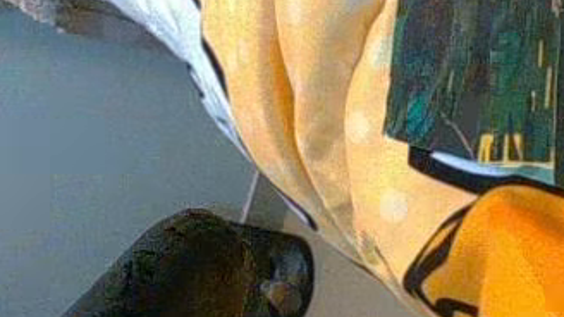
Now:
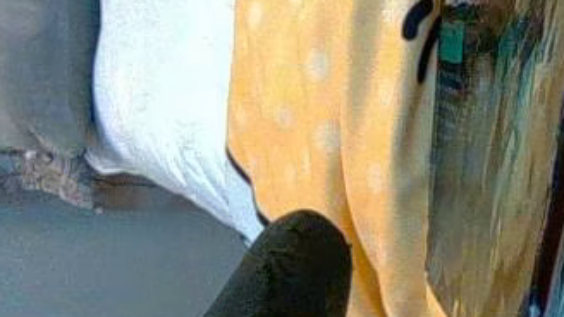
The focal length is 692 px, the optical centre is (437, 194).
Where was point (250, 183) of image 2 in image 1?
[199, 8]
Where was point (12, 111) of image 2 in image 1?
out of view
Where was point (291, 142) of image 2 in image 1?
out of view
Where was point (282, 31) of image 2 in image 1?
out of view
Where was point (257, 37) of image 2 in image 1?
out of view
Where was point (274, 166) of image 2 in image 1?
out of view
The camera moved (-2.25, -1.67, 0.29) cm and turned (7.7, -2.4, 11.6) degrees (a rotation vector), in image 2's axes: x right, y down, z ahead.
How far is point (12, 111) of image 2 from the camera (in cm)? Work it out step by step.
In image 1: out of view, so can't triangulate
Depth ≈ 89.3 cm
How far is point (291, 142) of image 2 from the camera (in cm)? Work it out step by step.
In image 1: out of view, so can't triangulate
Depth ≈ 28.9 cm
